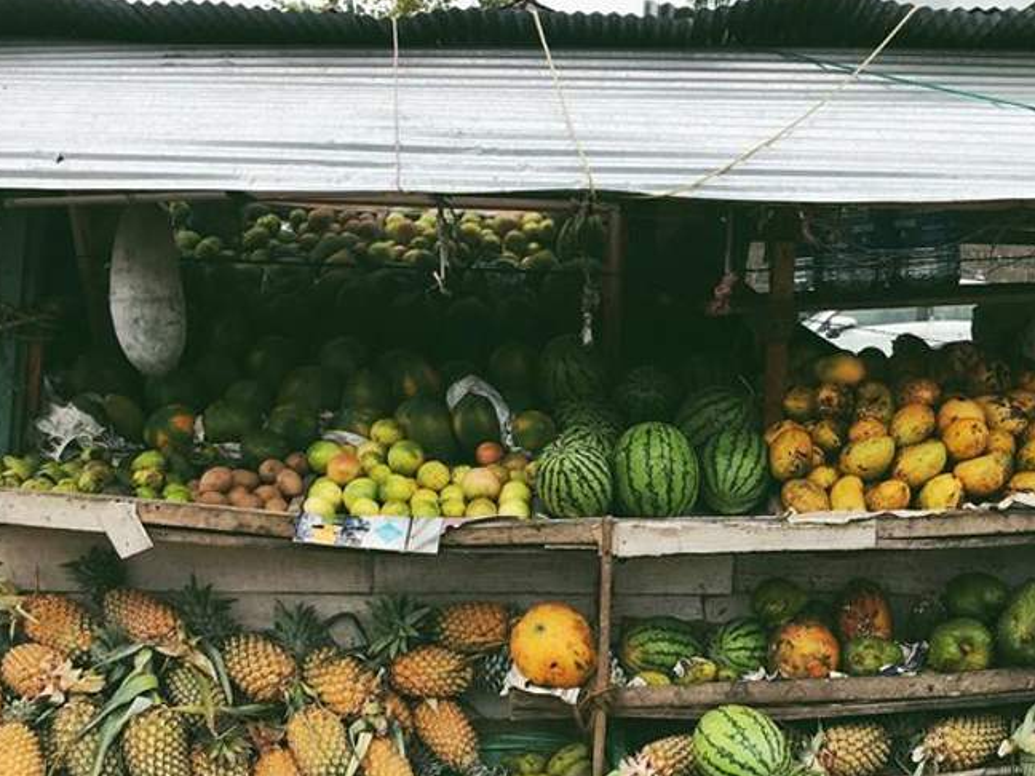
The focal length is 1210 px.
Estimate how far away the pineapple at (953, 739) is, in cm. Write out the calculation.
Edges: (913, 747), (1005, 739)
Real size ≈ 35.5 cm
Apparent size = sqrt((1005 - 913)^2 + (747 - 739)^2) = 92 px
Depth = focal length * real size / apparent size = 1210 * 35.5 / 92 = 466.9 cm
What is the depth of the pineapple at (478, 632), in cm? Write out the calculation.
Edges: (436, 628), (510, 628)
Real size ≈ 29.2 cm
Apparent size = 510 - 436 = 74 px
Depth = focal length * real size / apparent size = 1210 * 29.2 / 74 = 477.5 cm
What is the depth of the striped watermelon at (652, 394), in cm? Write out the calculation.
Edges: (614, 393), (681, 393)
Real size ≈ 26.7 cm
Apparent size = 681 - 614 = 67 px
Depth = focal length * real size / apparent size = 1210 * 26.7 / 67 = 482.2 cm
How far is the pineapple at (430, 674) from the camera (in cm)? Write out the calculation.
Edges: (387, 671), (473, 671)
Real size ≈ 33.9 cm
Apparent size = 473 - 387 = 86 px
Depth = focal length * real size / apparent size = 1210 * 33.9 / 86 = 477.0 cm
